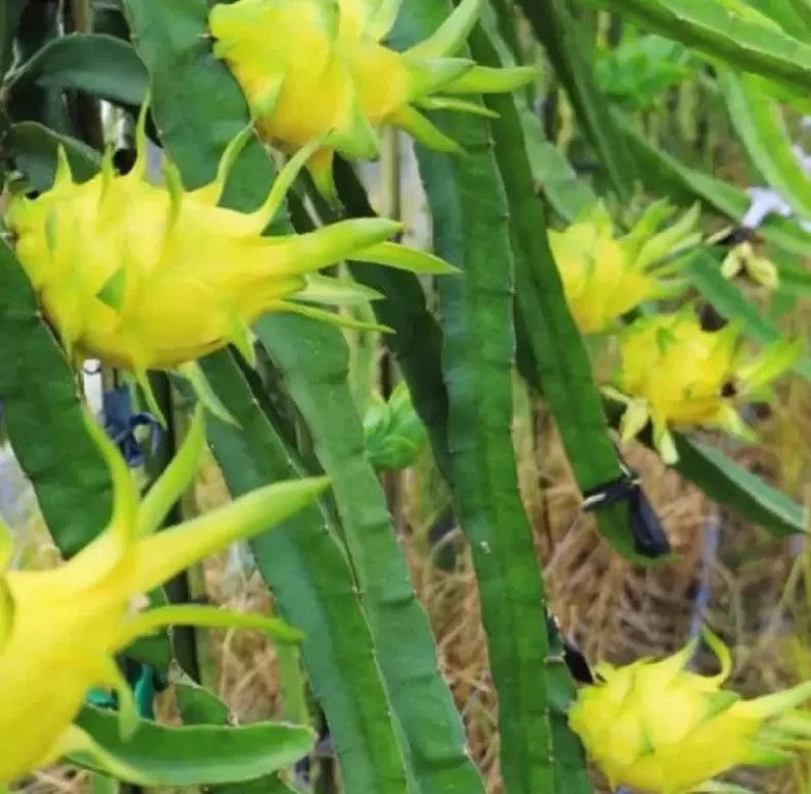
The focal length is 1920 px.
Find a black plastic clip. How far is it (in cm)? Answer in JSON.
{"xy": [637, 511], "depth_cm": 120.8}
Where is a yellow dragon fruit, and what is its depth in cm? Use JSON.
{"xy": [690, 377], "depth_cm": 125.3}
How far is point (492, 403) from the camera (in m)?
1.086
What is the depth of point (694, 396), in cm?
125.8
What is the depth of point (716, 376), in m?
1.258
